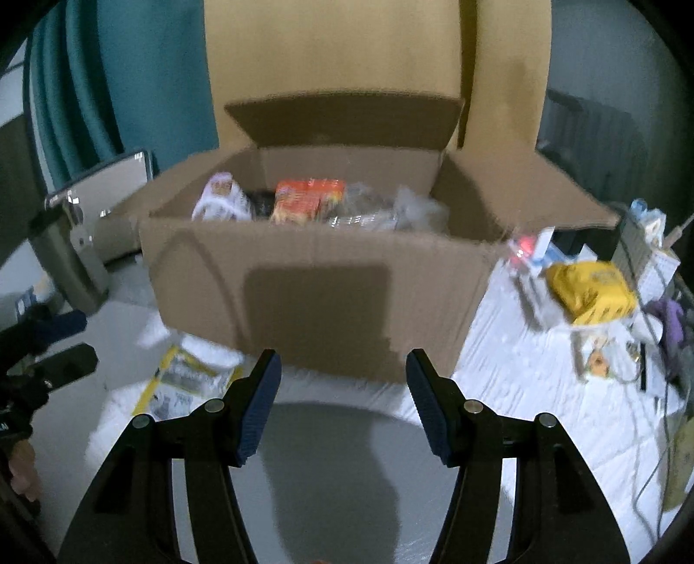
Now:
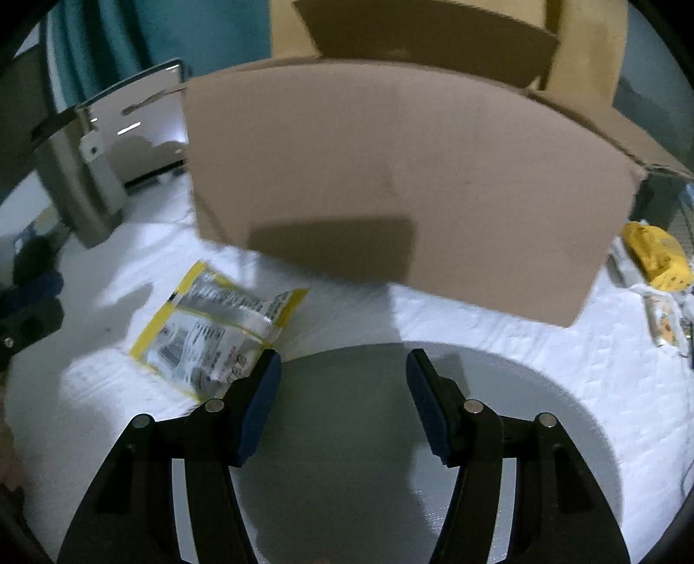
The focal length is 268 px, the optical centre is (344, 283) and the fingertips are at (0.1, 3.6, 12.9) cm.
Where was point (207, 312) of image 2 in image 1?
[182, 385]
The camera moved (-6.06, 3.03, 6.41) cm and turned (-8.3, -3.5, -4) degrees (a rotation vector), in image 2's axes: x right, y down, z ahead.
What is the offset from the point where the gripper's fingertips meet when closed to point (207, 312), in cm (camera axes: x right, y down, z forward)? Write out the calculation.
In image 1: (182, 385)
Lens distortion: too large to triangulate
Depth ≈ 13.8 cm
Right of the camera ≈ -7.8 cm
Down from the camera ≈ 1.7 cm
From the fingertips = (right, down, depth) - fingertips = (-7.8, 1.7, 13.8) - (0.1, 3.6, 12.9) = (-7.9, -1.9, 0.9) cm
Between the fingers? no
